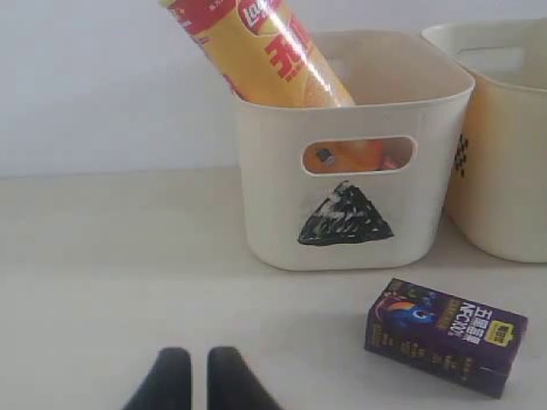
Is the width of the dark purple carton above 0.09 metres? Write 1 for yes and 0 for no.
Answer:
0
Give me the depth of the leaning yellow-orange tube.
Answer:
0.421 metres
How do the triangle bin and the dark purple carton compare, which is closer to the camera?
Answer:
the dark purple carton
